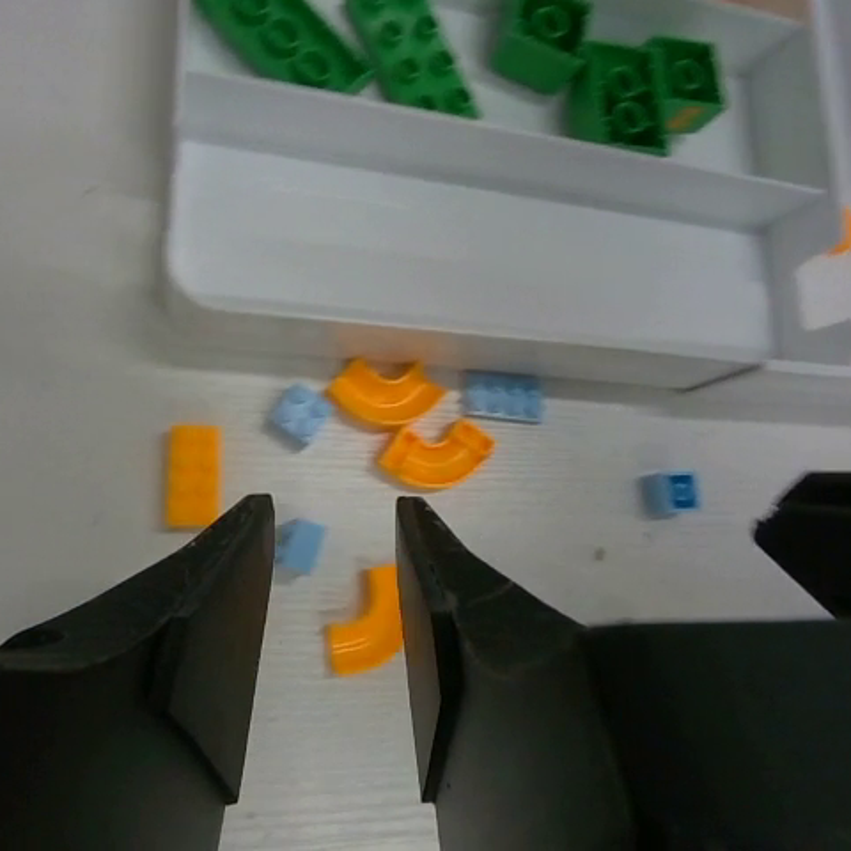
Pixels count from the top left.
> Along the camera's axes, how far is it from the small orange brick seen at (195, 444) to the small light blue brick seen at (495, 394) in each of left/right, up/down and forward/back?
0.102 meters to the right, then 0.018 meters up, then 0.041 meters forward
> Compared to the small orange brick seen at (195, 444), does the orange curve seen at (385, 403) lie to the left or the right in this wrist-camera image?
right
